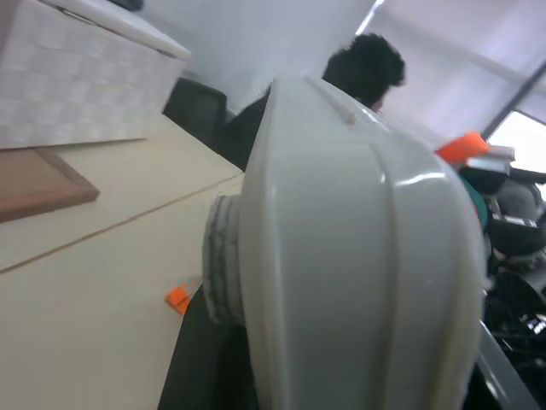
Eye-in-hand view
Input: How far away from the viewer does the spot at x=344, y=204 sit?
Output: Roughly 57mm from the viewpoint.
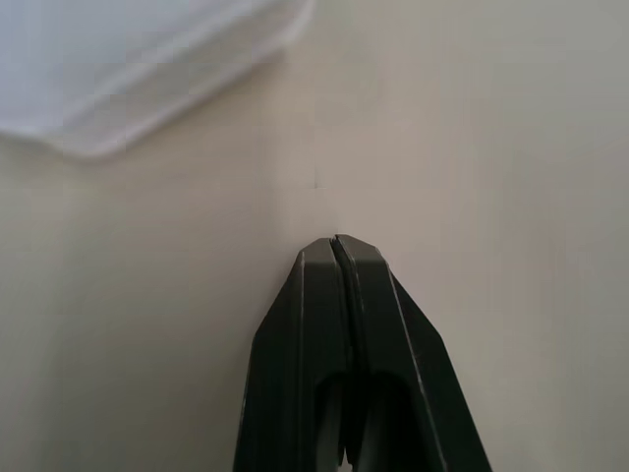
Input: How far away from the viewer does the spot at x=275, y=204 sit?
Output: Roughly 105mm from the viewpoint.
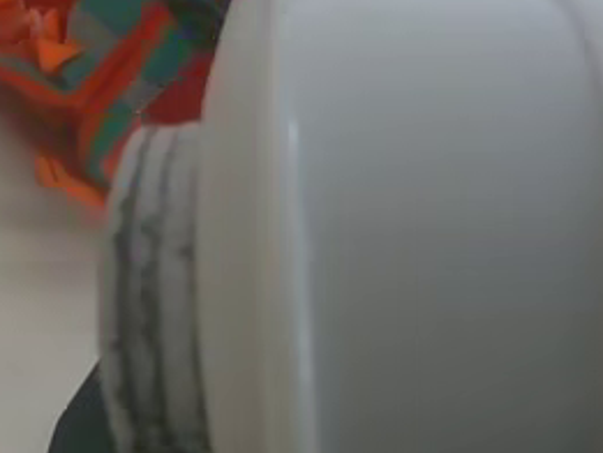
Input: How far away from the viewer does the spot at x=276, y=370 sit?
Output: Roughly 54mm from the viewpoint.
